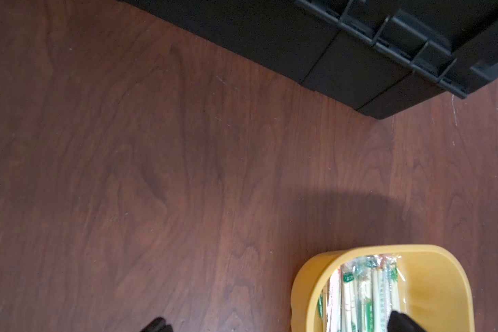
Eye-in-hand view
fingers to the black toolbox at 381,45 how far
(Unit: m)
0.162 m
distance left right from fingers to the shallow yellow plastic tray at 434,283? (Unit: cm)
right by 14.9 cm
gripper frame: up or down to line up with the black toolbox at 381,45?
up
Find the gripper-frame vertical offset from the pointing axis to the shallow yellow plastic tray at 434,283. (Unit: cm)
down by 9.1 cm
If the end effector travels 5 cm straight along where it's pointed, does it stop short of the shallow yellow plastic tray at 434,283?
yes
